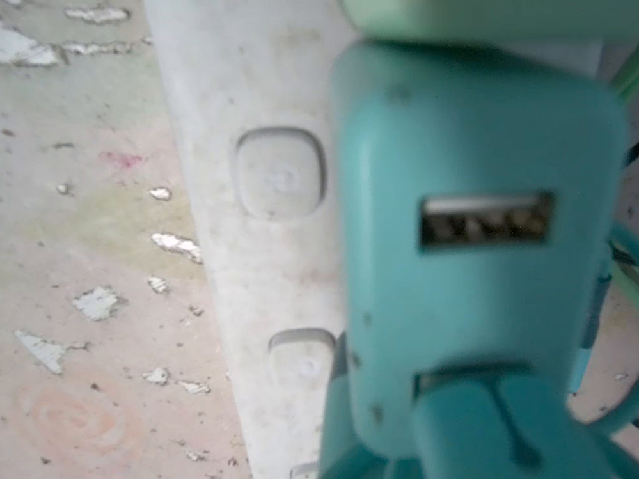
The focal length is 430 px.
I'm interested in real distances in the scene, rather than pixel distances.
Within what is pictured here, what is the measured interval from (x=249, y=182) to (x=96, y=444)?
12.2cm

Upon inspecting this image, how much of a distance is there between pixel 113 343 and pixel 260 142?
0.294 ft

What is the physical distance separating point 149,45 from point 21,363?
0.324 feet

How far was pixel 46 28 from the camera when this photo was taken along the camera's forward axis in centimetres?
10.5

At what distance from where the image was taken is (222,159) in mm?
84

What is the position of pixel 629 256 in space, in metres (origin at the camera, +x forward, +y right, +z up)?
(0.118, 0.094, -0.005)

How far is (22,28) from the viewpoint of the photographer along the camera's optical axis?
106 mm

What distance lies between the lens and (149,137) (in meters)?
0.11

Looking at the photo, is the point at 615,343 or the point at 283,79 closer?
the point at 283,79

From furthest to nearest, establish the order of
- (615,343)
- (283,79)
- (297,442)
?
1. (615,343)
2. (297,442)
3. (283,79)

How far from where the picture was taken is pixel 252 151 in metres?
0.08

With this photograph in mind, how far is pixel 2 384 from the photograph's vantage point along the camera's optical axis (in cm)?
14.8

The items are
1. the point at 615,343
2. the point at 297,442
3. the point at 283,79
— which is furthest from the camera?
the point at 615,343

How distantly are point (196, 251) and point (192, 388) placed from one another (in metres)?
0.05

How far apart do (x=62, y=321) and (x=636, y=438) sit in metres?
0.21

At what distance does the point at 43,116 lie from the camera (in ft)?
0.37

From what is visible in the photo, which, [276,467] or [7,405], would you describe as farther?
[7,405]

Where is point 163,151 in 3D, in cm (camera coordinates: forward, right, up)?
(11.5, -3.6, 2.0)

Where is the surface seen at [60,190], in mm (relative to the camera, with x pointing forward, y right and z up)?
(121, -62, 11)

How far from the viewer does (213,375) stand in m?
0.14

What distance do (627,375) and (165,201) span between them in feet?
0.53

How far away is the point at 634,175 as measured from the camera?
10.9 centimetres
